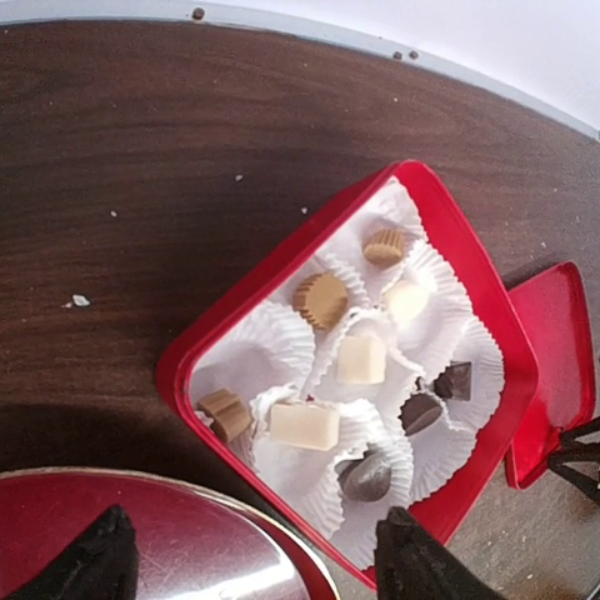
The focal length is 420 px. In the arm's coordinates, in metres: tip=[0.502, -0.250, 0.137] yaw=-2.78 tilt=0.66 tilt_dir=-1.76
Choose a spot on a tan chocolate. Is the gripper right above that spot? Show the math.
Tan chocolate: at (320, 296)
Where the gripper would land: (166, 442)
Error right in the image ≈ 0.076 m
Error up in the image ≈ 0.077 m
Image right, in the arm's axes = (cos(yaw), sin(yaw)) = (cos(-2.78), sin(-2.78)) = (-0.935, -0.354)
Image up, in the arm's axes = (-sin(yaw), cos(yaw)) = (0.354, -0.935)
Move = error right · image right + error up · image up = 0.076 · (-0.935, -0.354) + 0.077 · (0.354, -0.935) = (-0.044, -0.099) m
Target = tip + move = (0.502, -0.250) + (-0.044, -0.099) = (0.458, -0.349) m
Length of the move = √((-0.044)² + (-0.099)²) = 0.108 m
Lined up (within 0.02 m)? 0.108 ≥ 0.02, so no
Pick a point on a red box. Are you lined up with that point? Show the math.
Red box: at (450, 234)
Where the gripper would land: (166, 442)
Error right in the image ≈ 0.158 m
Error up in the image ≈ 0.118 m
Image right, in the arm's axes = (cos(yaw), sin(yaw)) = (cos(-2.78), sin(-2.78)) = (-0.935, -0.354)
Image up, in the arm's axes = (-sin(yaw), cos(yaw)) = (0.354, -0.935)
Move = error right · image right + error up · image up = 0.158 · (-0.935, -0.354) + 0.118 · (0.354, -0.935) = (-0.106, -0.166) m
Target = tip + move = (0.502, -0.250) + (-0.106, -0.166) = (0.396, -0.416) m
Length of the move = √((-0.106)² + (-0.166)²) = 0.197 m
Lined up (within 0.02 m)? 0.197 ≥ 0.02, so no
